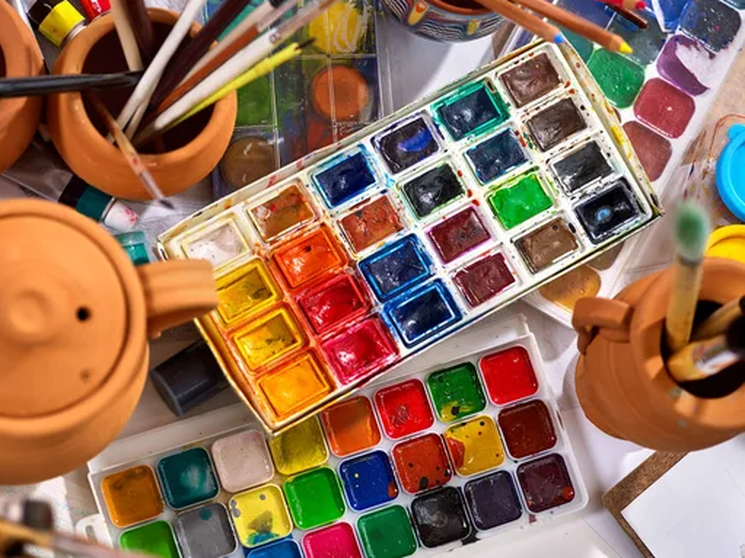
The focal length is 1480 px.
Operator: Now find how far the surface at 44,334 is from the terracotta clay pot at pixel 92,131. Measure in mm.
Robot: Around 108 millimeters
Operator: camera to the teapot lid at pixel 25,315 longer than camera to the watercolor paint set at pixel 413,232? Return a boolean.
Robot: False
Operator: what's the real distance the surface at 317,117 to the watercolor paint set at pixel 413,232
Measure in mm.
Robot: Around 77 millimeters
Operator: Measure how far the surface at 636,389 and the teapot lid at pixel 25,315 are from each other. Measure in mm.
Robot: Around 259 millimeters
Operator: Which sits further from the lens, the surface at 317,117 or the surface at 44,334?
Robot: The surface at 317,117
